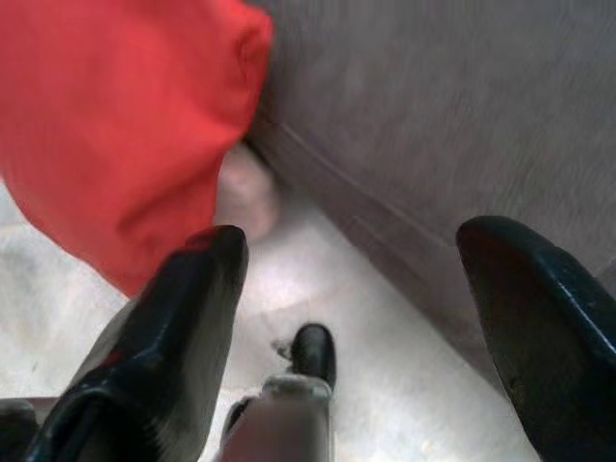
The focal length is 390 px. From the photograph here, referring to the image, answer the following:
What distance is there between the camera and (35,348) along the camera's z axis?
28.63 inches

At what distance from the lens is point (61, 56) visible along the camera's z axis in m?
0.211

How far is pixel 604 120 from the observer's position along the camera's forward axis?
205mm

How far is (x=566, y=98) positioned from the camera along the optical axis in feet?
0.676

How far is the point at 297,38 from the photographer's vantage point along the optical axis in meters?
0.239

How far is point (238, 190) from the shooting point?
1.120 feet

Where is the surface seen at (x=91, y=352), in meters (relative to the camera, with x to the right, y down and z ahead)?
(-0.033, 0.019, 0.059)

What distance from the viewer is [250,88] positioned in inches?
9.13

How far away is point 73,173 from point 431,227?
23.5 cm

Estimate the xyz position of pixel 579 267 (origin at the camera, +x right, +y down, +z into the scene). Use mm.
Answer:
(48, 7, 68)

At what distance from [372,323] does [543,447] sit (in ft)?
1.887

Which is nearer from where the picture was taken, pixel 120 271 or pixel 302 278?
pixel 120 271

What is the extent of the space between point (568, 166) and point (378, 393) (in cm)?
51.0

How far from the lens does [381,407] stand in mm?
623

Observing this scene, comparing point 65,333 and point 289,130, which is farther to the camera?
point 65,333

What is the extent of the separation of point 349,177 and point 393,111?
0.058 metres

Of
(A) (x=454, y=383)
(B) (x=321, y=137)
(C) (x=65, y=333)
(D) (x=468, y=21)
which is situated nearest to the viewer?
(D) (x=468, y=21)

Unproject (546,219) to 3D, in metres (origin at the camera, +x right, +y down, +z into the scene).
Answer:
(0.139, -0.004, 0.224)

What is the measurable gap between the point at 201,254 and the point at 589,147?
225mm

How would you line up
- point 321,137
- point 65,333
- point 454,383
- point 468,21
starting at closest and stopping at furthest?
point 468,21, point 321,137, point 454,383, point 65,333

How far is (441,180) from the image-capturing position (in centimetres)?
23.8

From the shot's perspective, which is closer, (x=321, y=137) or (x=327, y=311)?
(x=321, y=137)

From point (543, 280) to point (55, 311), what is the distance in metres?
0.844
